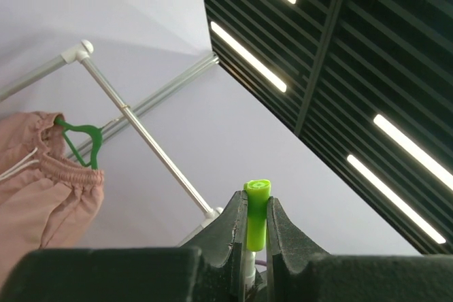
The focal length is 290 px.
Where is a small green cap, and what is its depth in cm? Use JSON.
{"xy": [256, 188], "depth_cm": 13.7}
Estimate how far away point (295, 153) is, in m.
0.97
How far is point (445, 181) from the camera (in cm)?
212.4
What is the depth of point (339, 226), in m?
0.89
